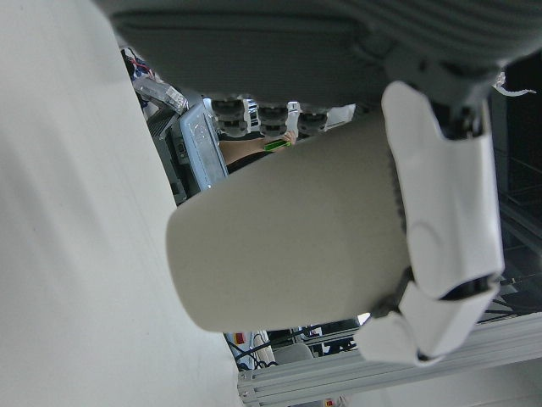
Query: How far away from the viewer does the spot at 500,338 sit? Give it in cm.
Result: It's about 57.4cm away.
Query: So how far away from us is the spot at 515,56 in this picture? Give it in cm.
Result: It's roughly 6.4cm from the lens.
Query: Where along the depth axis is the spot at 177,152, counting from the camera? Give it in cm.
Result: Somewhere near 64.5cm.
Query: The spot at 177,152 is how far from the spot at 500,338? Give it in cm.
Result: 57.1cm or so.
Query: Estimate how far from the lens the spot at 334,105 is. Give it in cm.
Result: 9.5cm, roughly.
